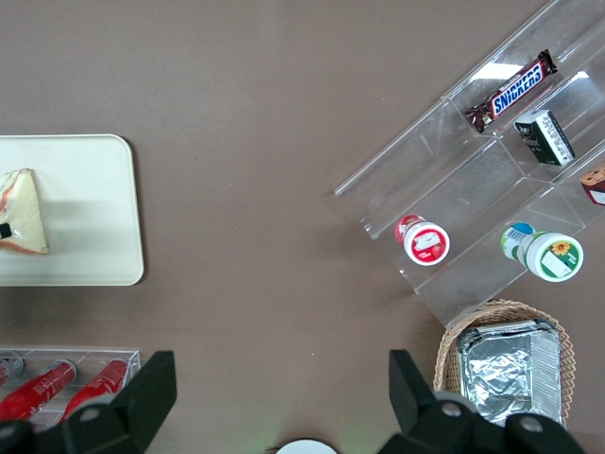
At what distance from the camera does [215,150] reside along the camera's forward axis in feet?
1.94

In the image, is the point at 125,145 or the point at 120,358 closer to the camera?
the point at 125,145

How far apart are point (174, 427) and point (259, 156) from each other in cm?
53.3

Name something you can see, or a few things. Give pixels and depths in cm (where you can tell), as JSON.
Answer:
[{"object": "tray", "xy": [85, 209], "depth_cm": 61.7}, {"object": "sandwich", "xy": [25, 213]}]

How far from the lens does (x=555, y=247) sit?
380 mm

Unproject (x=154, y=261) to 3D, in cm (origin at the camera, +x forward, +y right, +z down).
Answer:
(63.3, -25.9, 6.3)

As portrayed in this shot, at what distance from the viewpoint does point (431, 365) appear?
671 mm

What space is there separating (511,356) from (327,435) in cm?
35.6

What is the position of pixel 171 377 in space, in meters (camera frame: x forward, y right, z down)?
(0.134, -0.049, 0.055)

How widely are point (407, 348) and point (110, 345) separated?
53.6 centimetres

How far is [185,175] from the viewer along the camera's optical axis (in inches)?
23.66

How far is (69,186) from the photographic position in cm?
61.2

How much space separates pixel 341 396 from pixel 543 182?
1.590 feet

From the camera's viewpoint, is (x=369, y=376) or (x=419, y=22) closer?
(x=419, y=22)

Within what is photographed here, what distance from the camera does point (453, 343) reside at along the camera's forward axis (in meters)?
0.59

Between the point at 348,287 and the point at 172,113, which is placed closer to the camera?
the point at 172,113

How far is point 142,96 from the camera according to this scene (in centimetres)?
57.8

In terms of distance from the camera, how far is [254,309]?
2.118 ft
